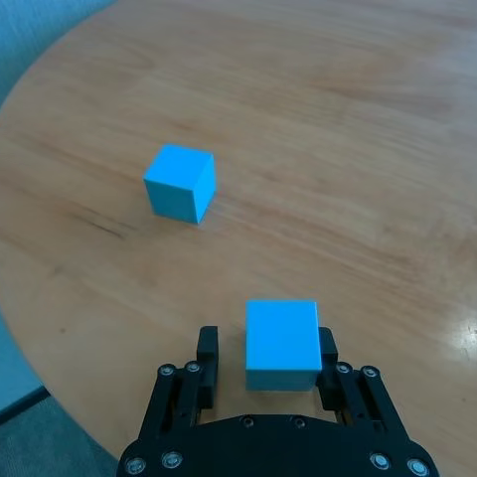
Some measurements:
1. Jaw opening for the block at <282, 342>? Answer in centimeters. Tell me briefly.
Width-wise, the block at <282, 342> comes in at 2.9 cm.
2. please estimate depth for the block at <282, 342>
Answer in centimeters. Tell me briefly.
Measured from the camera, the block at <282, 342> is 15.3 cm away.
